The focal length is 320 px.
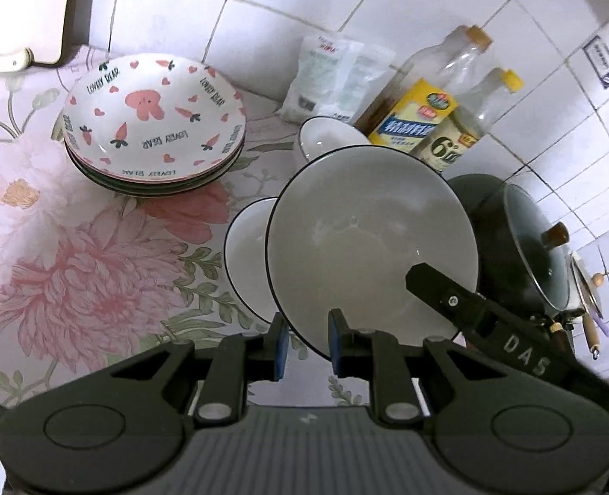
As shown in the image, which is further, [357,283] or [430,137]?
[430,137]

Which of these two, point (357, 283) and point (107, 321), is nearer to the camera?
point (357, 283)

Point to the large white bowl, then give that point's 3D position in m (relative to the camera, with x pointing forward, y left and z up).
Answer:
[371,246], at (0.179, -0.038, 0.001)

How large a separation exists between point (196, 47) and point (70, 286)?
0.335m

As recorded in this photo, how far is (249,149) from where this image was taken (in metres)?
0.364

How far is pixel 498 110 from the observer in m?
0.375

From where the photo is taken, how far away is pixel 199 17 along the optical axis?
310 millimetres

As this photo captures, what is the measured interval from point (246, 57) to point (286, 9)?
0.294 feet

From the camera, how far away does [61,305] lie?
0.670 feet

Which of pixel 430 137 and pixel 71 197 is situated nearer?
pixel 71 197

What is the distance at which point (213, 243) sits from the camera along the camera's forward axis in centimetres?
29.5

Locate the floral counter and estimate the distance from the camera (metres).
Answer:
(68, 254), 0.223 metres

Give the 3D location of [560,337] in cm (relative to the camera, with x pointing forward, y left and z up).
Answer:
(34.0, -37.1, -13.2)

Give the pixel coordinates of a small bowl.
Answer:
[245, 263]

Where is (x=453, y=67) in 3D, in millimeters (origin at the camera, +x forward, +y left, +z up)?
(326, -189, 227)

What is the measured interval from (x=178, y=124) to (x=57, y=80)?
7.93 inches

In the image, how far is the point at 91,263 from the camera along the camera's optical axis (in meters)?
0.231

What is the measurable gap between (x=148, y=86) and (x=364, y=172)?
0.967ft

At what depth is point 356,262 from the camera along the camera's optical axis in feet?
0.582

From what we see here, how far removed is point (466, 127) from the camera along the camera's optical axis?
39.4 centimetres
